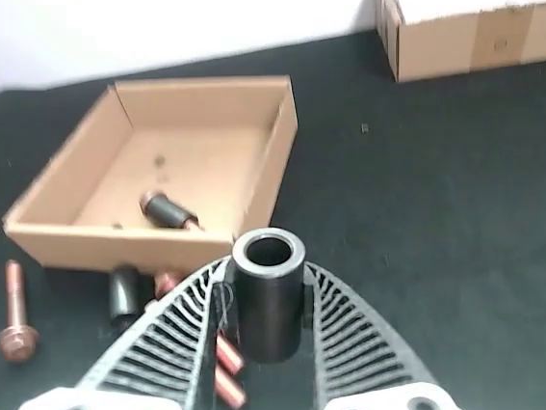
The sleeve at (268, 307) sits 11.6 cm from the camera.
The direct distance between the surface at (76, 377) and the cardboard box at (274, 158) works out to 17.5 cm.
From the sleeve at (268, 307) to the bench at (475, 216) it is 19.2 cm.
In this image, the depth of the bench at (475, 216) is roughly 26.2 cm.
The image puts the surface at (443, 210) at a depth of 27.1 cm.
